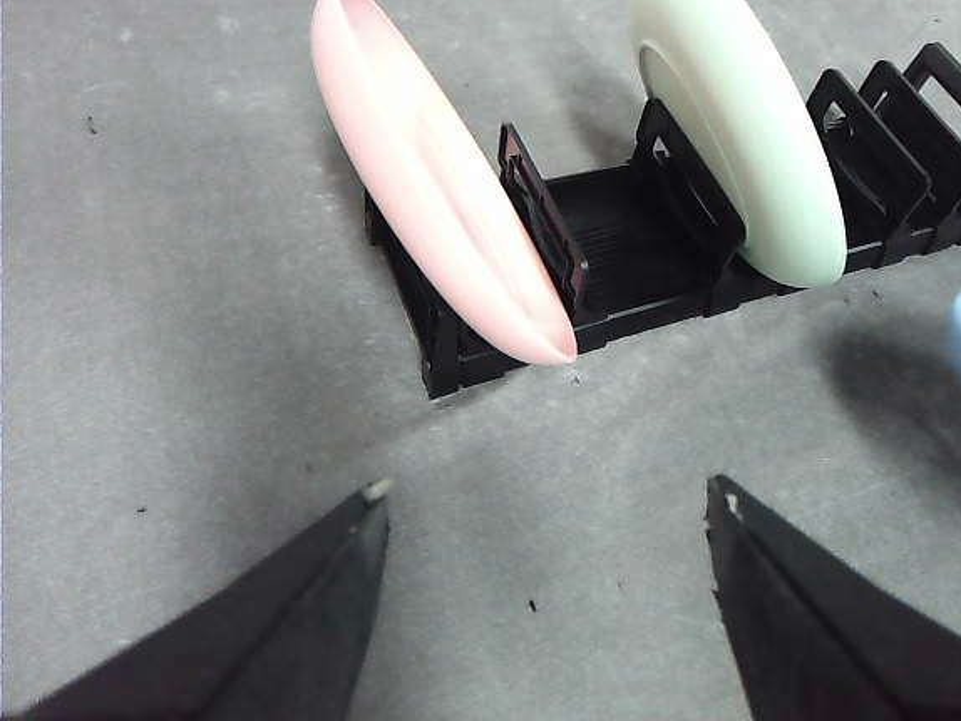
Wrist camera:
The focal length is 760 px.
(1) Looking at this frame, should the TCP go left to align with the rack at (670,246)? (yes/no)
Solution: No.
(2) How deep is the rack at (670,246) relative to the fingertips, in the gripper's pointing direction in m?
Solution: Roughly 0.350 meters.
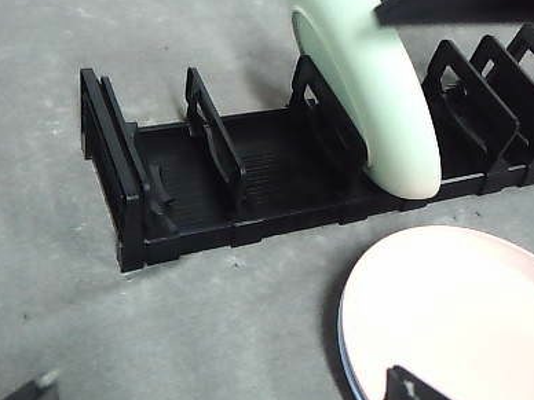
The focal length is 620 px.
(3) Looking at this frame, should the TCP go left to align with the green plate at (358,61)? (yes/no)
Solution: No.
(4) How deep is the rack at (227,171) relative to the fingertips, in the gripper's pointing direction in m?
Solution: Roughly 0.306 meters.
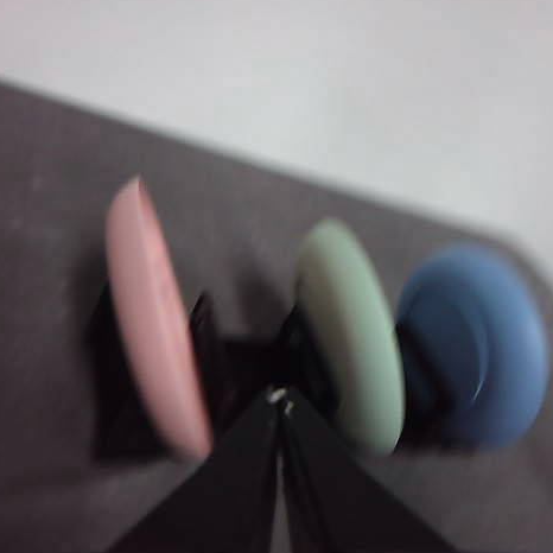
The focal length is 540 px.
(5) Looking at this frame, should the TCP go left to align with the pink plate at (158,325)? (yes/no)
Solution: Yes.
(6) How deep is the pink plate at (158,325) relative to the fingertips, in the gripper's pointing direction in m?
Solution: Roughly 0.154 meters.
